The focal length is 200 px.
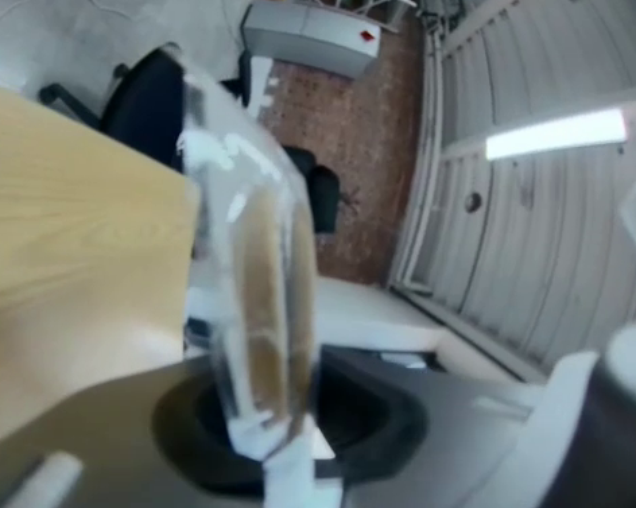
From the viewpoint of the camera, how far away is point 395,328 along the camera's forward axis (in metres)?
1.643

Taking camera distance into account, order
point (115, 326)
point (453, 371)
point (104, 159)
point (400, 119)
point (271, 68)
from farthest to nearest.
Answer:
point (400, 119) → point (271, 68) → point (453, 371) → point (115, 326) → point (104, 159)

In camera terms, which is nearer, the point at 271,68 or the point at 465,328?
the point at 465,328

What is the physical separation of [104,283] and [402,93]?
11.448ft

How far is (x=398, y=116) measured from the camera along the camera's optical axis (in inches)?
94.96

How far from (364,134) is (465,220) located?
5.221 ft

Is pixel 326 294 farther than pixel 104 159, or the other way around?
pixel 326 294

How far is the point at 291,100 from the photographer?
2.103 meters

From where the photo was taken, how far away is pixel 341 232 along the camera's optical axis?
2559 millimetres

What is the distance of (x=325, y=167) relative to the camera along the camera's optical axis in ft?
3.057

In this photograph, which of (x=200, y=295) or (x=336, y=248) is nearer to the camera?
(x=200, y=295)

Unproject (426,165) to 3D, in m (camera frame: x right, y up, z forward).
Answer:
(1.379, 1.082, 2.319)

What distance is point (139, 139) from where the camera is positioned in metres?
0.382

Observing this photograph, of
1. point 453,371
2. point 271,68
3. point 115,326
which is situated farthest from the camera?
point 271,68

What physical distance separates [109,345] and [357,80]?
327.1 centimetres

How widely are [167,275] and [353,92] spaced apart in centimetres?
299.9

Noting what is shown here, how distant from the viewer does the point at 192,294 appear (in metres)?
1.225

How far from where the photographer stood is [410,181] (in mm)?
2620

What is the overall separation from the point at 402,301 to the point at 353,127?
2.245m

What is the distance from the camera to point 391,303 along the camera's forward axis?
7.352ft

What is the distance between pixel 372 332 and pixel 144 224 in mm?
1693

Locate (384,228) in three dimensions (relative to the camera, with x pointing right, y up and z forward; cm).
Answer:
(88.9, 33.4, 267.5)

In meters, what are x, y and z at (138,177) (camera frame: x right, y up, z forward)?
(-0.181, 0.079, 0.150)
